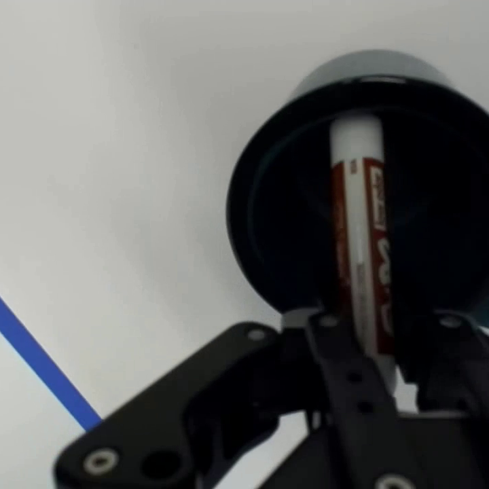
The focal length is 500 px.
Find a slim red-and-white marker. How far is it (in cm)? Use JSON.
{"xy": [356, 130], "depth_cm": 15.8}
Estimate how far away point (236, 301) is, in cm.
31.1
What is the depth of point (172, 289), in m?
0.32
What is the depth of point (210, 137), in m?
0.26
